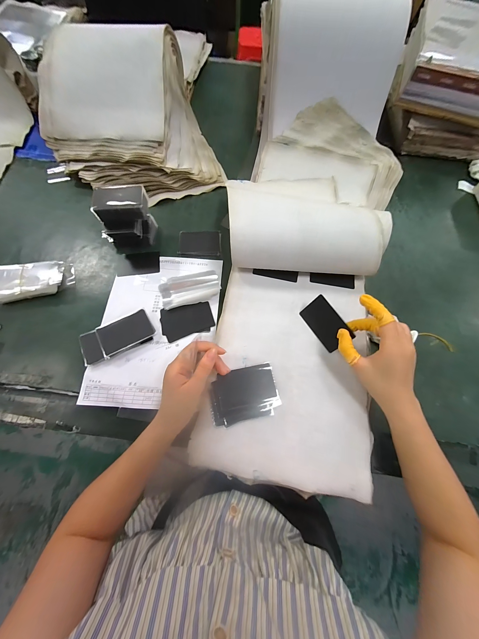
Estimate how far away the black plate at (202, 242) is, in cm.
49.8
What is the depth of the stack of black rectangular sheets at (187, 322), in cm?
42.5
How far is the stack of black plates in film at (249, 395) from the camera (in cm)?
34.3
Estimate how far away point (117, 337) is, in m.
0.389
